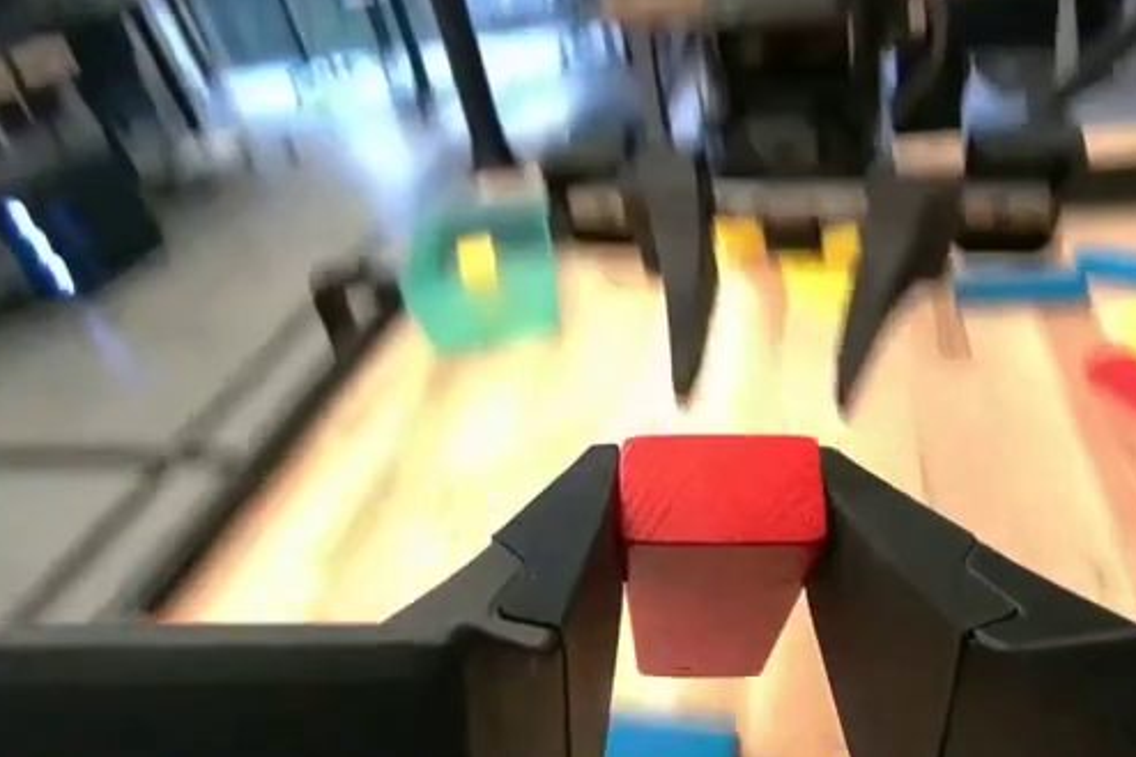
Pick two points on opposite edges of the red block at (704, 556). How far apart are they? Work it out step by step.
Actual span ≈ 2.3 cm
Edge pixels: (626, 556), (817, 556)
Span in the image = 817 - 626 = 191 px
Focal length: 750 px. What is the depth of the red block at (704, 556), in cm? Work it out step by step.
Distance from the camera = focal length * actual span / span in the image = 750 * 2.3 / 191 = 9.0 cm
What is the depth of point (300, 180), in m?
4.005
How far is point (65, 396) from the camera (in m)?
2.576
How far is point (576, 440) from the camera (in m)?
0.519
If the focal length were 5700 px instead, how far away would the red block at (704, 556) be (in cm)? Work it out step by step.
Distance from the camera = focal length * actual span / span in the image = 5700 * 2.3 / 191 = 68.6 cm
